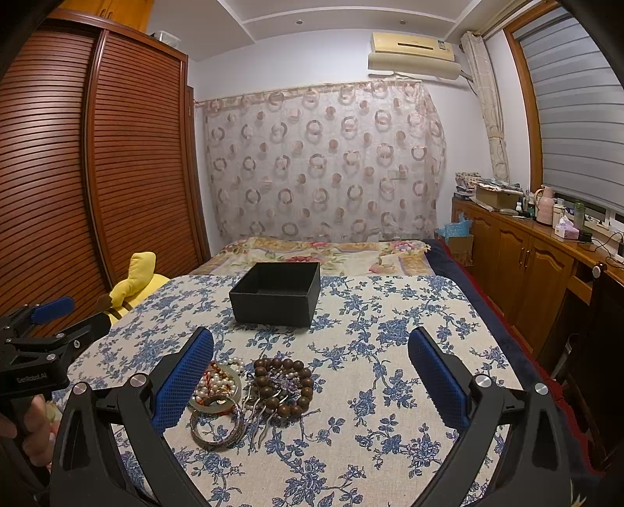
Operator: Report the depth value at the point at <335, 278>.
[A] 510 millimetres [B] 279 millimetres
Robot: A
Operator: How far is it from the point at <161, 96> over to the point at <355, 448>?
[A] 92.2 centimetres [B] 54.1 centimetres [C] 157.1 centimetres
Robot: C
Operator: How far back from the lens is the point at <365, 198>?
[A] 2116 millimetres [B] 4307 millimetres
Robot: A
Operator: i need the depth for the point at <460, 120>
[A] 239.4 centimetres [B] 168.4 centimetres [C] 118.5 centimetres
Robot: B
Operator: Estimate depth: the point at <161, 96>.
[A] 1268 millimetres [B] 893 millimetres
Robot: B
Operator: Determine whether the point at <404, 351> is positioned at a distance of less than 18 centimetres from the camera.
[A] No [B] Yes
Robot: A
